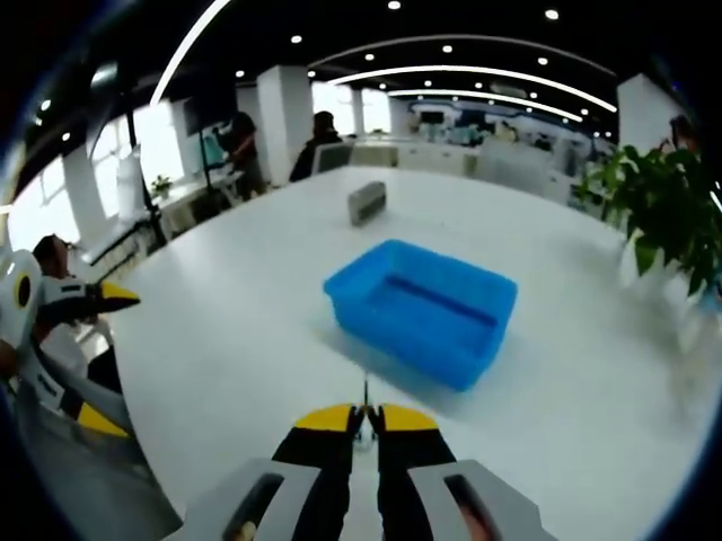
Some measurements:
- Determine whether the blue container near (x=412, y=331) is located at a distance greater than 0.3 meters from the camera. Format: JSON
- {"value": false}
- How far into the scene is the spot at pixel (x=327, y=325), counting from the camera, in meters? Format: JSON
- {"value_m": 0.263}
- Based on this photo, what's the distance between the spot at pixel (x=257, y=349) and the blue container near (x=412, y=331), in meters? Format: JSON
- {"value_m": 0.166}
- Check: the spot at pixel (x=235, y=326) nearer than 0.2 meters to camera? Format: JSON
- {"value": false}
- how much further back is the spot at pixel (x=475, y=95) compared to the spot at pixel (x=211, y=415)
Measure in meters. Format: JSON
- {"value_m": 3.233}
